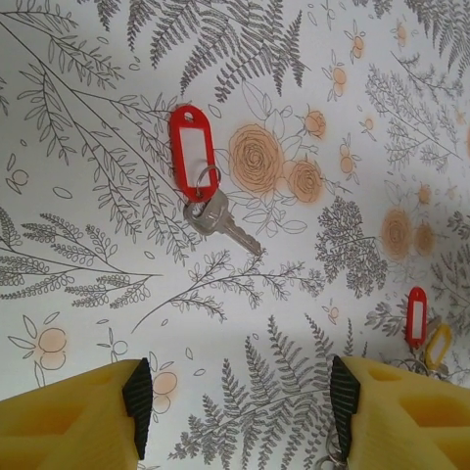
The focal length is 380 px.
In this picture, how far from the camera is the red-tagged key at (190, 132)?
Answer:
About 0.192 m.
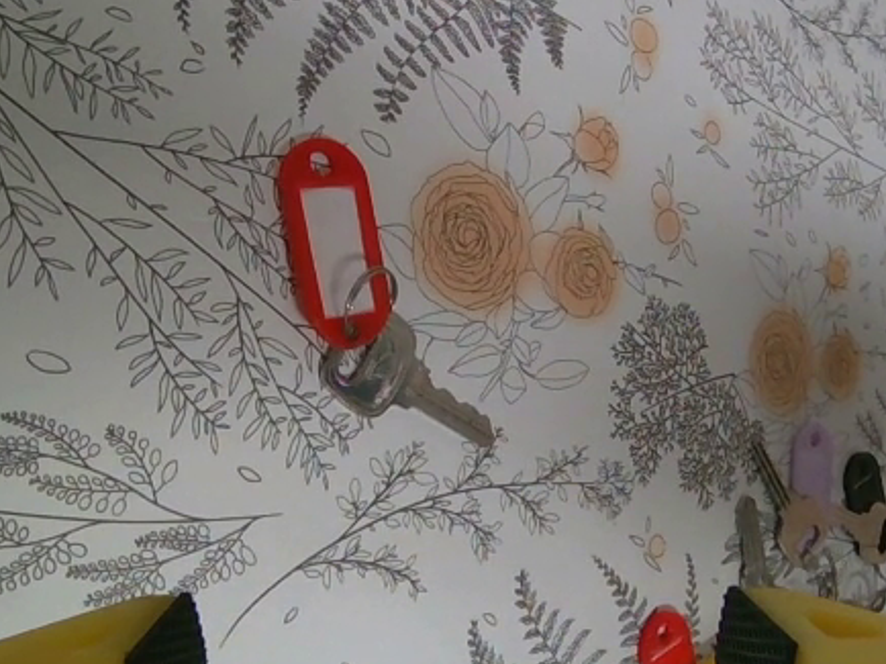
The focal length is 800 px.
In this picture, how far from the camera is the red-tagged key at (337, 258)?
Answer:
About 0.185 m.
